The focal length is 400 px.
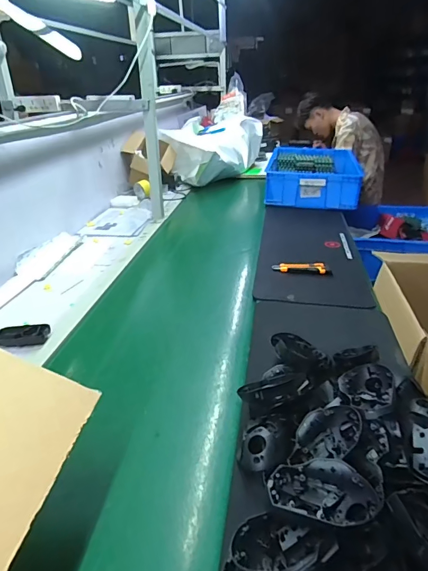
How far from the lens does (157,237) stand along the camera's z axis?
56.65 inches

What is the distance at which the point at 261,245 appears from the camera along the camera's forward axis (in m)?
1.297

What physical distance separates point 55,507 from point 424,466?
18.00 inches

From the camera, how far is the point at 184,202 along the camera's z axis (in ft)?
6.075

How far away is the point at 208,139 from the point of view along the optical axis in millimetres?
2250

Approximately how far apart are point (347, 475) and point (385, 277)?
65.1 cm

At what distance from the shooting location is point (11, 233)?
112.2 centimetres

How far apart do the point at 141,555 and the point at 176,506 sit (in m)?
0.073

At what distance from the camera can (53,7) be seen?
201.4 centimetres

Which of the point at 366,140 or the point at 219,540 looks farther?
the point at 366,140

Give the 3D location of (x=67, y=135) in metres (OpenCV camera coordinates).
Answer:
(-0.517, -0.530, 1.401)

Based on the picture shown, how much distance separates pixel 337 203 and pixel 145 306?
0.962 m

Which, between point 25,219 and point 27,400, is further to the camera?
point 25,219

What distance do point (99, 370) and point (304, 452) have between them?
0.402m

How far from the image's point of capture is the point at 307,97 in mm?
2320

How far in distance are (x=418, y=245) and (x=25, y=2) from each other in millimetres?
2208

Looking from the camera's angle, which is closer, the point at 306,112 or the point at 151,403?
the point at 151,403

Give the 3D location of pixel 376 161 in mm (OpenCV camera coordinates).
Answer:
(925, -705, 2254)

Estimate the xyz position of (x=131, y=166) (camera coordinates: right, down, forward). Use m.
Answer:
(-0.387, -0.562, 1.867)

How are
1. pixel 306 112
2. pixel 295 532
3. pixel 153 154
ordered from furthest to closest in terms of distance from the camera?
pixel 306 112 → pixel 153 154 → pixel 295 532

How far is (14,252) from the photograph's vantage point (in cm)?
112.8

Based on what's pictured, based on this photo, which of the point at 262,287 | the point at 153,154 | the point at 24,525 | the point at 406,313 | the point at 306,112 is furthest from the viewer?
the point at 306,112

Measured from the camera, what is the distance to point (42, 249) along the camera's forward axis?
127.0 centimetres
